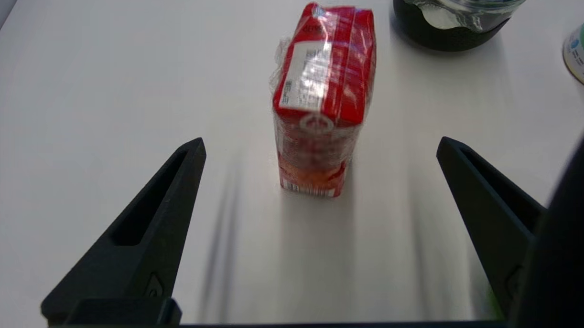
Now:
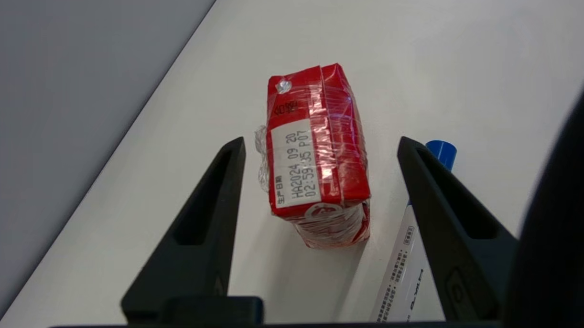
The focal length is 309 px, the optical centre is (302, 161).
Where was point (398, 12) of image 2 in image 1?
hidden
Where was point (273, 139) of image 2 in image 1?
moved
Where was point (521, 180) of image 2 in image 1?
out of view
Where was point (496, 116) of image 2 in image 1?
out of view
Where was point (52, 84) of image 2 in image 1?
out of view
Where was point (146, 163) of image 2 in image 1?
out of view
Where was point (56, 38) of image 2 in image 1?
out of view
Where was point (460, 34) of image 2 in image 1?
[236, 292]
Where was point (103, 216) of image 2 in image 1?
out of view
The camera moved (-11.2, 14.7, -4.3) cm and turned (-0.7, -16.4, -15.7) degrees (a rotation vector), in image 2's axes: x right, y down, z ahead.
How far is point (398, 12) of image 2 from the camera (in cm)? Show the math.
Same point in image 1: hidden, so can't triangulate
Estimated depth ≈ 22.3 cm
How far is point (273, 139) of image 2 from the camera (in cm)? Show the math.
Same point in image 1: it moved, so can't triangulate
Estimated depth ≈ 10.2 cm
